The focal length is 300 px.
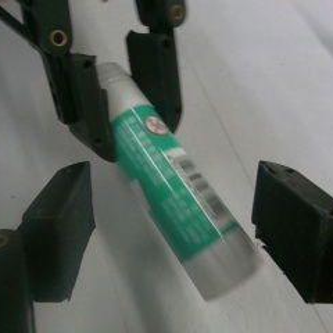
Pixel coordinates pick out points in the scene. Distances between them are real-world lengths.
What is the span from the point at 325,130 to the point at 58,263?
0.205m

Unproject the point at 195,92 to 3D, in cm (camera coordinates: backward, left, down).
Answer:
(-19.9, -1.8, -4.9)

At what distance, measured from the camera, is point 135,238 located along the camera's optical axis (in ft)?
0.485

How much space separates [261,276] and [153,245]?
5.8cm

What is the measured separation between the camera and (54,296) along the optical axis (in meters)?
0.068

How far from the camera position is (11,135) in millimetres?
153

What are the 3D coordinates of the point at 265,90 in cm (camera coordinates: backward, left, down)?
(-21.7, -7.0, -5.3)

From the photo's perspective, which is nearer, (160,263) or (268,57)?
(160,263)

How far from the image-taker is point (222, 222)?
0.326 ft

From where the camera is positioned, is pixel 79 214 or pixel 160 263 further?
pixel 160 263

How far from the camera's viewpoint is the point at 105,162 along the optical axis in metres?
0.160

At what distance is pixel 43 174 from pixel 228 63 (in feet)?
0.493

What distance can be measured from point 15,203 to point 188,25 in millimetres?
176

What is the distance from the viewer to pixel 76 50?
0.188 meters

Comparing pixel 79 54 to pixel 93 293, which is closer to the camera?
pixel 79 54

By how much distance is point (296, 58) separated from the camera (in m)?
0.244

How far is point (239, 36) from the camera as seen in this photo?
0.239 meters
